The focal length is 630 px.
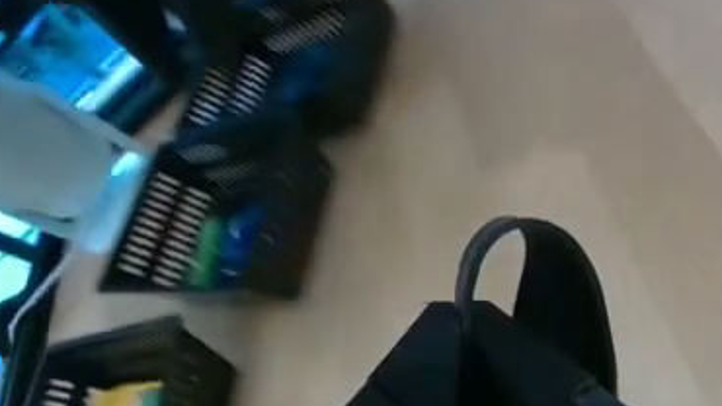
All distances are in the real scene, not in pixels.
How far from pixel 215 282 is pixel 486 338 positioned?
0.34 meters

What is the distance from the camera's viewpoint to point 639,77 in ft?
0.91

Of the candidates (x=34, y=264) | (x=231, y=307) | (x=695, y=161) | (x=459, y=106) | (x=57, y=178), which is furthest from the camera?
(x=34, y=264)

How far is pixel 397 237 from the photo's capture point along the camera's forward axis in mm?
335

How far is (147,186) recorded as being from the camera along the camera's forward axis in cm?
45.0

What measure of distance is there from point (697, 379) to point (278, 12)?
371 mm

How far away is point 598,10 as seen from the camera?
12.34 inches

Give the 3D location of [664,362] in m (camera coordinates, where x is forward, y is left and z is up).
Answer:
(0.216, -0.108, -0.056)

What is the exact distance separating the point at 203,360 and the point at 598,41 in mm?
267

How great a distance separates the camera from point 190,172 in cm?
46.6

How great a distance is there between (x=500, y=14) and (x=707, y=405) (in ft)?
0.79

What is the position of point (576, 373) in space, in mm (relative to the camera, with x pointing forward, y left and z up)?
(75, -26, -21)

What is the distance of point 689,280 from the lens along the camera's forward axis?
223mm

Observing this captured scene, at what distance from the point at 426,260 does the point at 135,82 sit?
47.3 cm

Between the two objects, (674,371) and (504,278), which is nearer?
(674,371)

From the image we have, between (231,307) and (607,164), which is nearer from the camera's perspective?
(607,164)

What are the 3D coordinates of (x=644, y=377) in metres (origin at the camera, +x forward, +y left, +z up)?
(0.218, -0.102, -0.063)

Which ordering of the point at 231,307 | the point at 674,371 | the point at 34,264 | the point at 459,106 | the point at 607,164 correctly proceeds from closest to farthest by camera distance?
the point at 674,371 → the point at 607,164 → the point at 459,106 → the point at 231,307 → the point at 34,264

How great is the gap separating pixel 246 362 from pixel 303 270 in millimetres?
63

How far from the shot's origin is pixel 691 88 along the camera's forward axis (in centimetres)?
25.8

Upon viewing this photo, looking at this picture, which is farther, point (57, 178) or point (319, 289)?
point (57, 178)

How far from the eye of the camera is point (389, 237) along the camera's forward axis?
33.8 cm

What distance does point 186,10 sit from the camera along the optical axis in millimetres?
269
